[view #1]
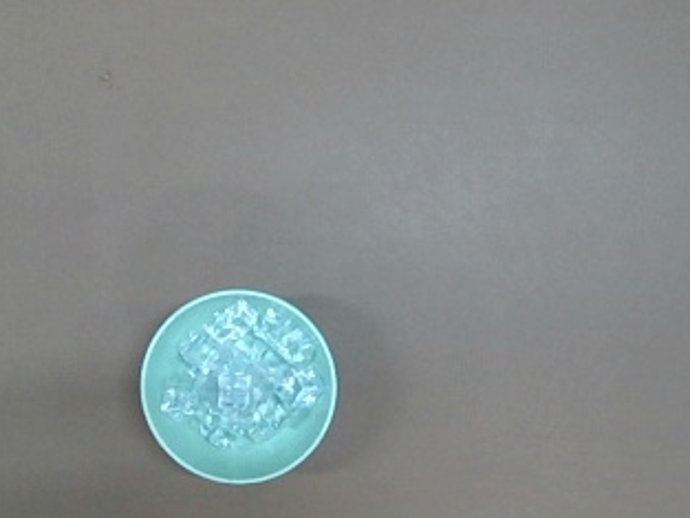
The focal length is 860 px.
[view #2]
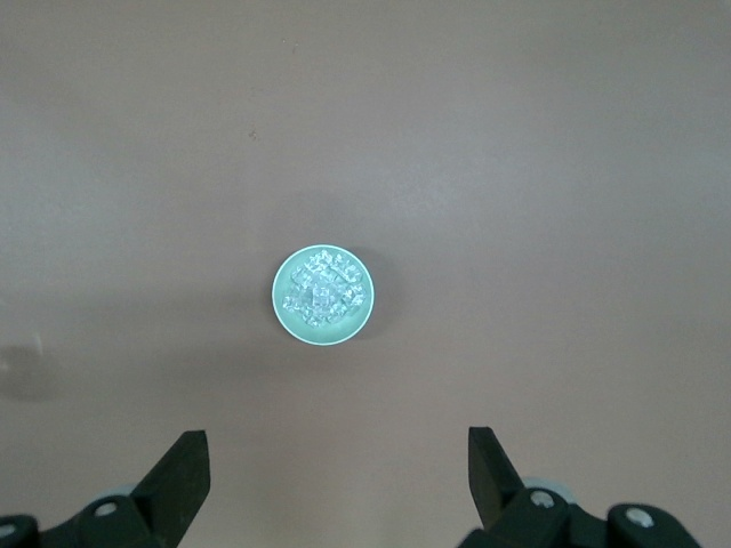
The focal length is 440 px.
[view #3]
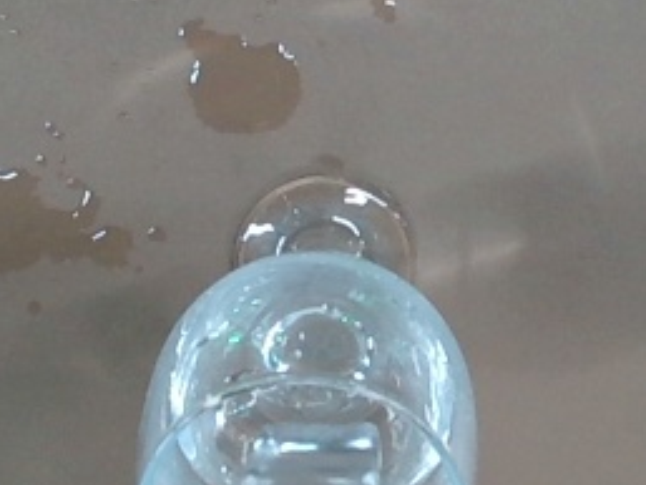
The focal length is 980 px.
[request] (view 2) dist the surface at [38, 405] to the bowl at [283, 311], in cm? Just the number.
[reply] 40.4
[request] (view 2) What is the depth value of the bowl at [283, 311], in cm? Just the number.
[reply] 60.1
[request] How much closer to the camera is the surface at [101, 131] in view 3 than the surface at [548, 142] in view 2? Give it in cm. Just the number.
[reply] 25.4
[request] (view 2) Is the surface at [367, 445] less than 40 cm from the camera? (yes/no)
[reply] No.
